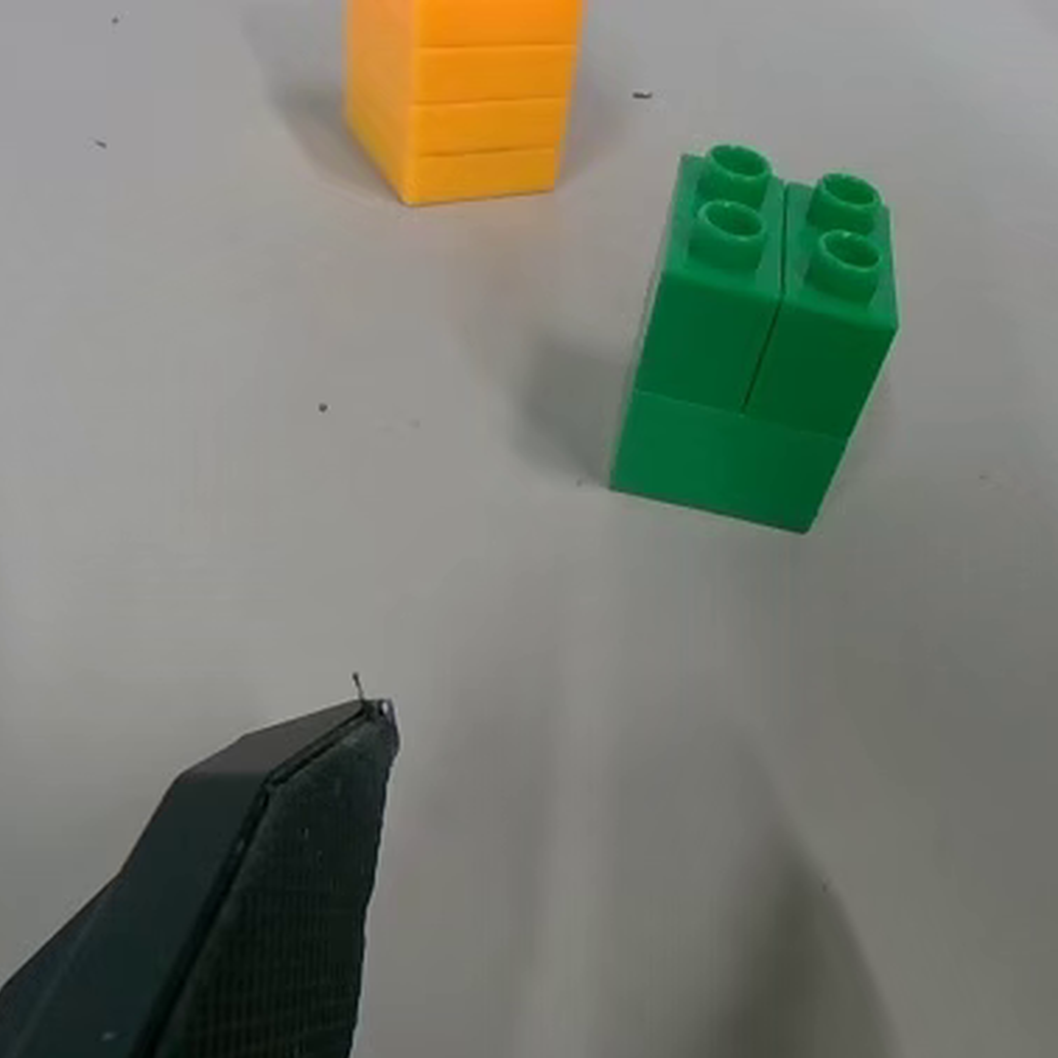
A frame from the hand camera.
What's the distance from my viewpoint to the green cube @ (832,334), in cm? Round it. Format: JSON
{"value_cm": 14}

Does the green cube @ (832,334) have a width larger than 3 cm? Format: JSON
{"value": false}

